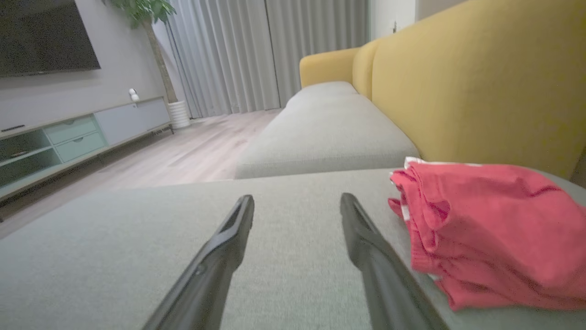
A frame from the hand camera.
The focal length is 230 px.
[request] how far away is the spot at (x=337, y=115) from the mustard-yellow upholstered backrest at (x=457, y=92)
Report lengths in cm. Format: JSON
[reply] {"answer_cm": 49.0}
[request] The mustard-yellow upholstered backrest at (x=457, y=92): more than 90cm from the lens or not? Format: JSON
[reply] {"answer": false}
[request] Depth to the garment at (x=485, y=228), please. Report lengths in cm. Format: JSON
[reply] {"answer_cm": 16.7}
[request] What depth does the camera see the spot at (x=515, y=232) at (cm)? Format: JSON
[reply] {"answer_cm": 18.5}
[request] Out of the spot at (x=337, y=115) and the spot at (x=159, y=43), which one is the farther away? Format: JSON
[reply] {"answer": "spot at (x=159, y=43)"}
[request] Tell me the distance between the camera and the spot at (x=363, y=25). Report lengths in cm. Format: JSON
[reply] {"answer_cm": 320.4}
